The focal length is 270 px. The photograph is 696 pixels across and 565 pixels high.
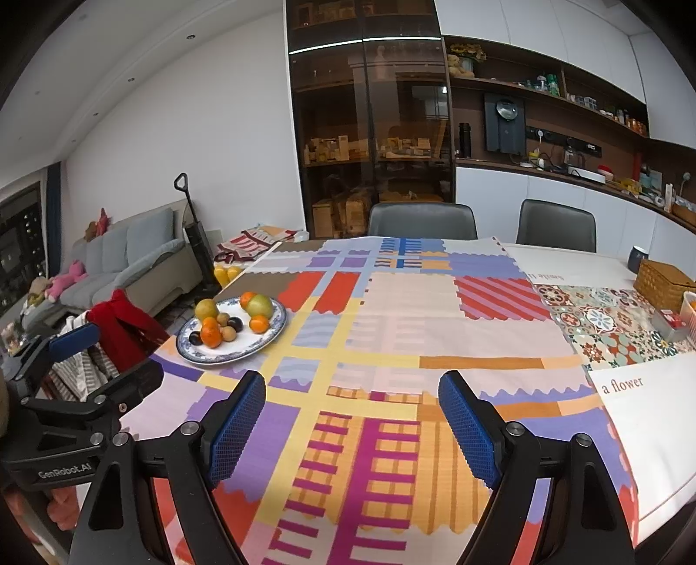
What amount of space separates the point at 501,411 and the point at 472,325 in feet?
0.577

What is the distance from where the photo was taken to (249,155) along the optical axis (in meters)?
1.637

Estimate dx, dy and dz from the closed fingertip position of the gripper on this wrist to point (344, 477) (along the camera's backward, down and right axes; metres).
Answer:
(-0.096, 0.141, -0.009)

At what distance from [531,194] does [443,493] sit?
1.388 m

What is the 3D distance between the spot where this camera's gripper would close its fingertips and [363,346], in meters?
0.276

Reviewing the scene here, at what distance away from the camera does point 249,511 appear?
0.616 ft

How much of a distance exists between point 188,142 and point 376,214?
1.906 meters

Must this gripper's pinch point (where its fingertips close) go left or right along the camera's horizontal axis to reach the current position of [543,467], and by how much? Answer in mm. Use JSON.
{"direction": "right", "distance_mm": 60}

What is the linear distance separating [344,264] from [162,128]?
2391 millimetres

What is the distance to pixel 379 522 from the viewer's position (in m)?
0.180

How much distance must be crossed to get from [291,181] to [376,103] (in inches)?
31.87

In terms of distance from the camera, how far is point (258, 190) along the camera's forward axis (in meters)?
1.766

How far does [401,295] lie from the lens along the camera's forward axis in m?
0.526

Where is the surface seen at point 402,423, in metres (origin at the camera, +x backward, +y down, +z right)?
(-0.278, 0.140, 0.056)

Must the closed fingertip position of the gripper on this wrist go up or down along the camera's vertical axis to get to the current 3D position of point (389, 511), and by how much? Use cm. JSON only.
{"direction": "down", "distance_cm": 15.8}

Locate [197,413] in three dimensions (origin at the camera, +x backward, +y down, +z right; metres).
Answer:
(-0.296, 0.154, -0.209)

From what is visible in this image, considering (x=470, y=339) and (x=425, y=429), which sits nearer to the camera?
(x=425, y=429)

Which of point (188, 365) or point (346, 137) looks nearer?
point (188, 365)

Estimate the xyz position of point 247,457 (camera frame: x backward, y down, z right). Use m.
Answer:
(-0.245, 0.175, -0.116)

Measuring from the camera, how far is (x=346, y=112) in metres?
1.257

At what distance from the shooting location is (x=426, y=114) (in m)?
1.214

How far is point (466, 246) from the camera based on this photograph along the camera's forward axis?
0.745 metres

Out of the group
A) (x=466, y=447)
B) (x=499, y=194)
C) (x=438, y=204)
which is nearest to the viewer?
(x=466, y=447)

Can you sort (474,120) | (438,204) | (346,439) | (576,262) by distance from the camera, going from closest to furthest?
(346,439), (576,262), (438,204), (474,120)

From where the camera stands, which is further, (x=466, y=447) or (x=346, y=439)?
(x=346, y=439)

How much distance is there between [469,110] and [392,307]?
153.7 cm

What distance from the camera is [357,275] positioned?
0.619 metres
